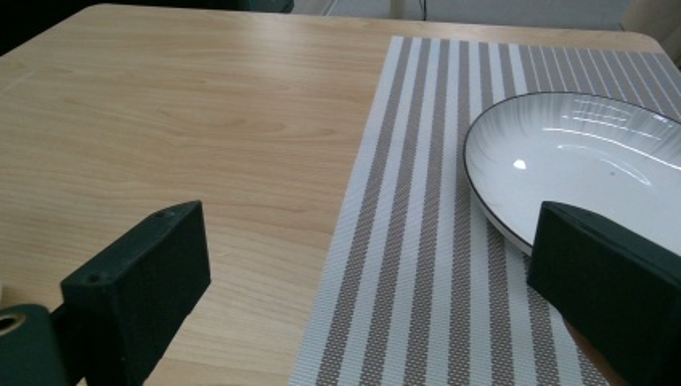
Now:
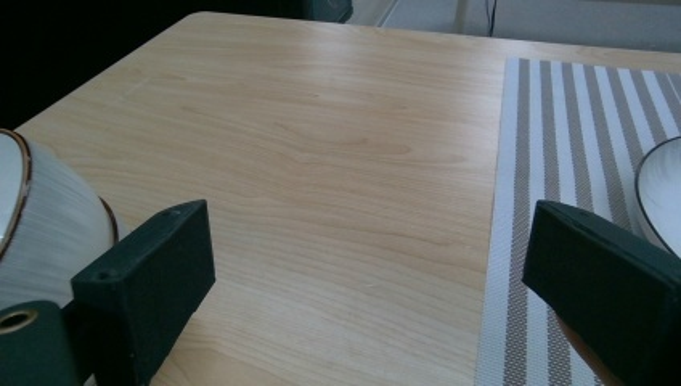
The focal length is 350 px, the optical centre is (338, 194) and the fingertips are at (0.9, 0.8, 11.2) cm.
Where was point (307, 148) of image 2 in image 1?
[185, 132]
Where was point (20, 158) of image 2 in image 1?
out of view
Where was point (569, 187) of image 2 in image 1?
[424, 150]
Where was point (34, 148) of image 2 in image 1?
out of view
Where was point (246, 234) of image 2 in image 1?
[110, 216]
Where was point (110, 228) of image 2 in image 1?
out of view
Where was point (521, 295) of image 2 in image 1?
[361, 250]
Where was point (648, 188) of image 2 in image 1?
[483, 146]
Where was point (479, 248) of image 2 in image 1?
[332, 212]
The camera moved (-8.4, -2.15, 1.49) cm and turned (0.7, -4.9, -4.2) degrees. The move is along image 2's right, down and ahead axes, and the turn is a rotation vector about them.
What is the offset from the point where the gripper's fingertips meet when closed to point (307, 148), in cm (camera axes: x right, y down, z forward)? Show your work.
In image 1: (185, 132)
Lens distortion: small
Corrected for the turn = (185, 132) rotated by (-0.7, 4.9, 4.2) degrees = (224, 129)
Shift in x = 224 - 307 = -83 px
Pixels from centre = 224 - 338 = -114 px
Depth = (focal length * move right - pixels from centre * move ahead) / shift = (350 * (-8.4) - (-114) * 1.49) / (-83) = (-2940 - (-169.86)) / (-83) = -2770.14 / (-83) = 33.4 cm
Right of the camera = (x - centre x) * depth / focal length = (307 - 338) * 33.4 / 350 = -3.0 cm
Down from the camera = (y - centre y) * depth / focal length = (148 - 194) * 33.4 / 350 = -4.4 cm
From the fingertips = (right, down, depth) - fingertips = (-3.0, -4.4, 33.4) - (0.9, 0.8, 11.2) = (-3.9, -5.2, 22.2) cm
If I closed now, would that point be between the fingertips? no
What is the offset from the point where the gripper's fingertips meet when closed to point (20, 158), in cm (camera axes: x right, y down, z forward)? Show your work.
In image 1: out of view, so can't triangulate
Depth ~ 12.6 cm
Right of the camera ~ -11.6 cm
Down from the camera ~ -1.3 cm
From the fingertips = (right, down, depth) - fingertips = (-11.6, -1.3, 12.6) - (0.9, 0.8, 11.2) = (-12.5, -2.1, 1.4) cm
If I closed now, would that point be between the fingertips? no
